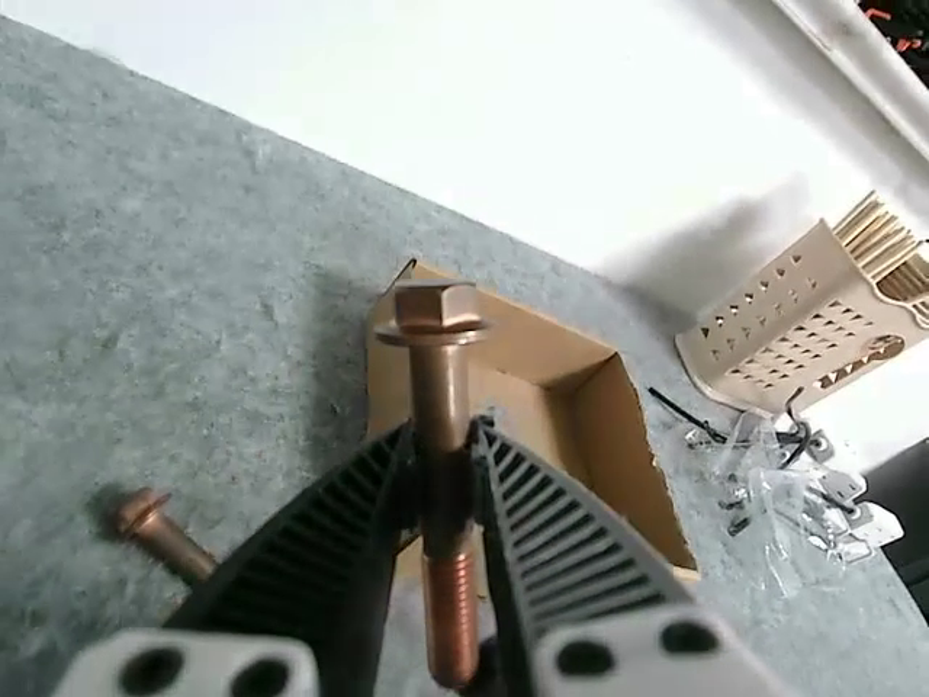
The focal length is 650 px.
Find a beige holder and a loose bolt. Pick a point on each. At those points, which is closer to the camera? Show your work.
Beige holder: at (812, 323), depth ≈ 49.3 cm
Loose bolt: at (164, 532), depth ≈ 21.9 cm
Compare the depths: 21.9 < 49.3
Closer: loose bolt
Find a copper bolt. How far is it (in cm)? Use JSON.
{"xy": [440, 479], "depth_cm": 11.2}
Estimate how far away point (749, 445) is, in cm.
48.0
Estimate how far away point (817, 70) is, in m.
0.47
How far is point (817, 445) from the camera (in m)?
0.51
